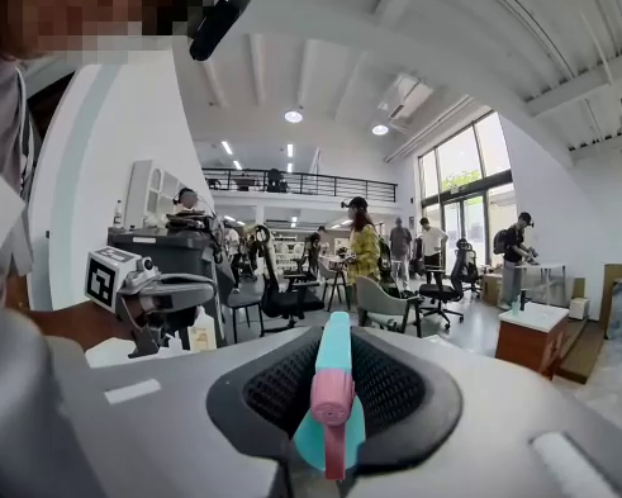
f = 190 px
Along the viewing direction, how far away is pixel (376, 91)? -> 468.7 cm
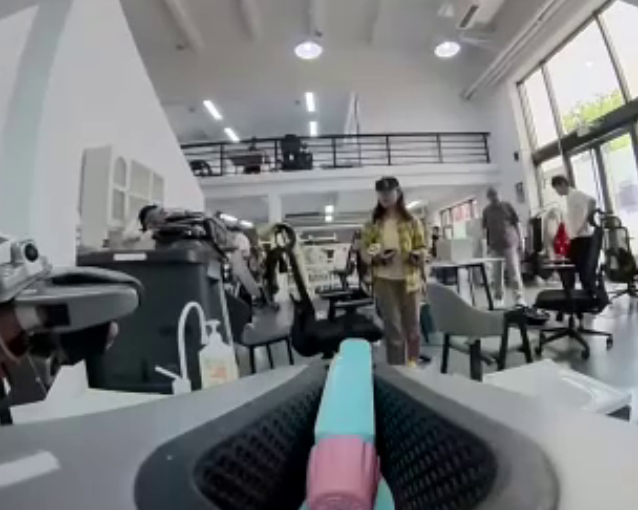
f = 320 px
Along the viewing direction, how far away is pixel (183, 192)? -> 438.7 cm
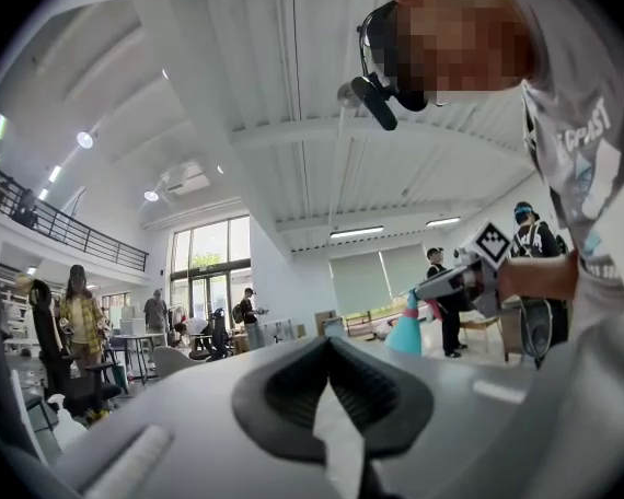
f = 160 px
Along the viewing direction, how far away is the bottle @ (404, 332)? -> 25.0 cm
